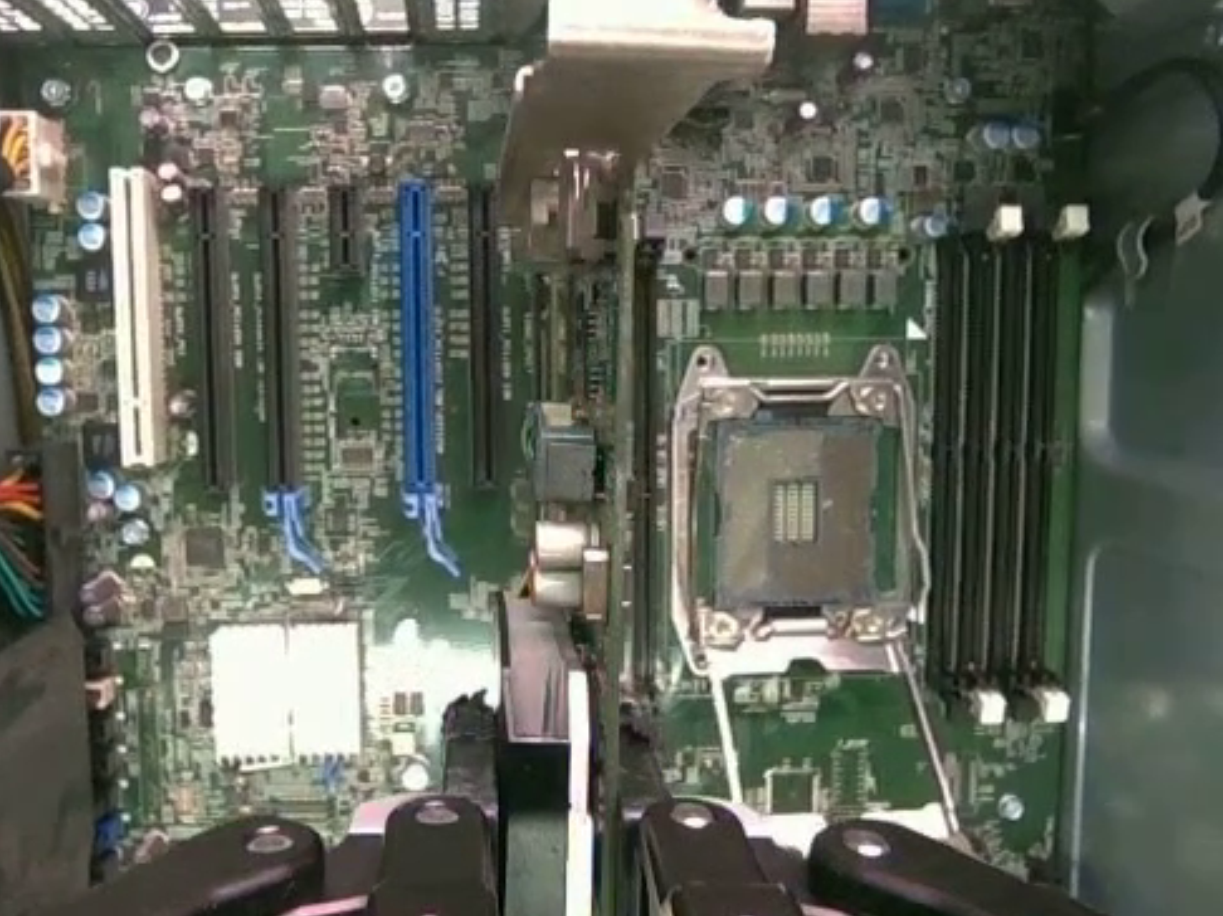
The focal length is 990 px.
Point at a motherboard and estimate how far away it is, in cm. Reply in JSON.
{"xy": [335, 383], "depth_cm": 30.2}
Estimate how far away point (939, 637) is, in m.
0.311
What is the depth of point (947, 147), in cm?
30.2
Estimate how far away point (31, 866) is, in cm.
24.9
